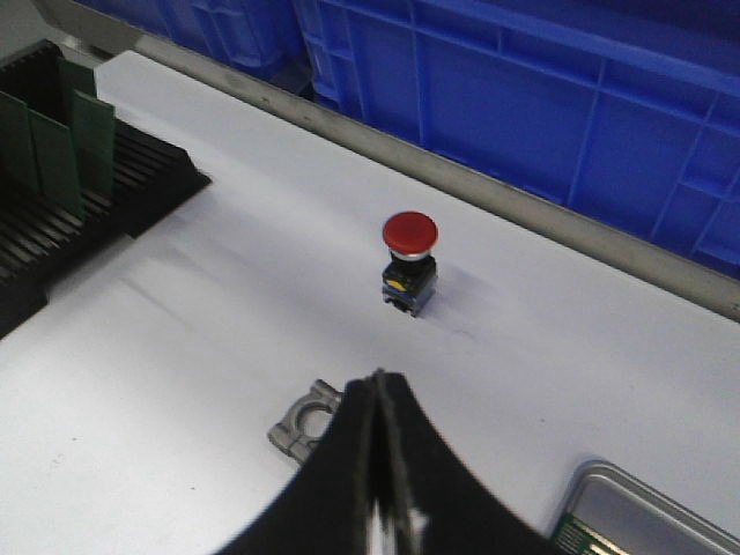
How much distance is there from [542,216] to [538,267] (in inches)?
1.69

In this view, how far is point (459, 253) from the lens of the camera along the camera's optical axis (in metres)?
0.473

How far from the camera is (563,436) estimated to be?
1.209ft

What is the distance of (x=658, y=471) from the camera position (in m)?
0.352

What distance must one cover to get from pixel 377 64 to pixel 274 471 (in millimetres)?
321

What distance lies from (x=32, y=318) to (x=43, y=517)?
16.2 centimetres

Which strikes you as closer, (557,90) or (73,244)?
(557,90)

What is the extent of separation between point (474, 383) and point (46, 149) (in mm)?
380

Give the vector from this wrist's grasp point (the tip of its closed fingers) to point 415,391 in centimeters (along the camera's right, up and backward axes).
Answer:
(3.1, -5.6, -27.7)

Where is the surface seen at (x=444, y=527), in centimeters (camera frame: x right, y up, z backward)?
(0.9, -3.0, -6.5)

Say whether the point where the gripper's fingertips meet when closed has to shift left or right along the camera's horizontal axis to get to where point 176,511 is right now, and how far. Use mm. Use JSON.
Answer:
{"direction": "left", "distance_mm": 118}

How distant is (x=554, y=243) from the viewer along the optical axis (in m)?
0.475

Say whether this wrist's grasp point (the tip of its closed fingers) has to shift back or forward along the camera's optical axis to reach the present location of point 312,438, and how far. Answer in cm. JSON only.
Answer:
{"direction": "forward", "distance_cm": 24.6}

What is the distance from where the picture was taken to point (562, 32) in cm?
34.7

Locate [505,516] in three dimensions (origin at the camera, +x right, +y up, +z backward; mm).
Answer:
(16, -30, -68)

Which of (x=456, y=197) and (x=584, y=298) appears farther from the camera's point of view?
(x=456, y=197)

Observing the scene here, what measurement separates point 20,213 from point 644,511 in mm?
511

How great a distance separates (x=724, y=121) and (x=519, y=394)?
0.206 meters

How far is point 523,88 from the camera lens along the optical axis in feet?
1.304

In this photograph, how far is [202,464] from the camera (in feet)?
1.202

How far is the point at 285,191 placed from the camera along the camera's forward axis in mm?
532

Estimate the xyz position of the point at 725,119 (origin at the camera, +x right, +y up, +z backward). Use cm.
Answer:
(20.3, 8.2, -32.6)

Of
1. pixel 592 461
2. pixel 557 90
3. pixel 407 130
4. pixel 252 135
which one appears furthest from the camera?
pixel 252 135

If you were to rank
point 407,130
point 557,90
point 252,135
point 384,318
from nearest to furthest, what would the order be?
point 557,90 → point 384,318 → point 407,130 → point 252,135

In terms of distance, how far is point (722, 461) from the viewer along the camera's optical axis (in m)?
0.354

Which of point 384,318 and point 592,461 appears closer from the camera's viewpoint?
point 592,461

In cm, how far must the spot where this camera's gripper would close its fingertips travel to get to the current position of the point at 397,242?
27.1
